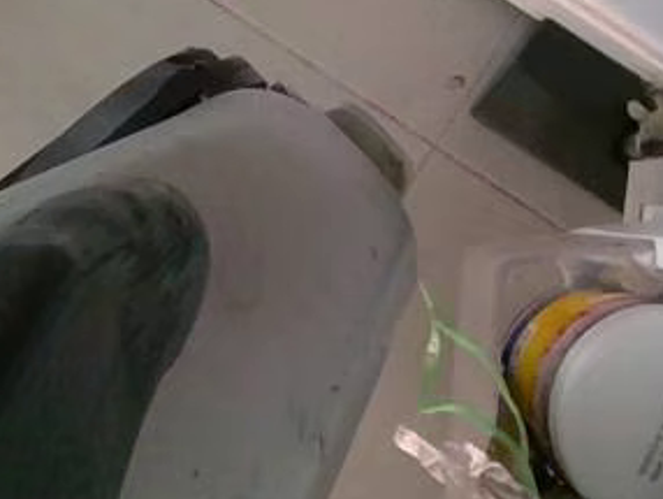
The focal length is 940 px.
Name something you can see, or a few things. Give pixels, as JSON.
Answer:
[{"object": "grey robot leg", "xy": [212, 314]}]

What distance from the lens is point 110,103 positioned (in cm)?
17.6

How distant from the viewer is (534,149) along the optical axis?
1.715ft

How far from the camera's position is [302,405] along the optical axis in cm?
13.2

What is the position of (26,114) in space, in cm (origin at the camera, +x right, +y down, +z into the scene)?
(-17.5, -7.8, 55.2)

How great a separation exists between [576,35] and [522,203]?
10.4 centimetres

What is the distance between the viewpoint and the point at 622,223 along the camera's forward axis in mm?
480

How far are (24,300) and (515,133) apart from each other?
0.473 metres

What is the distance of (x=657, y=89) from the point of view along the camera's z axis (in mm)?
466

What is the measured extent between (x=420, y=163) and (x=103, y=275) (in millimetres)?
467

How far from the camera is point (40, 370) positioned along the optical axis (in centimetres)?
7.0

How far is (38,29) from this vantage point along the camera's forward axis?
54.6 cm

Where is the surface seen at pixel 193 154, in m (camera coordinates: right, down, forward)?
(-0.020, -0.014, 0.136)

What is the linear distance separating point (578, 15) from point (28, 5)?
312 millimetres

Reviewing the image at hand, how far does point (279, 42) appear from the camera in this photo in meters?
0.535
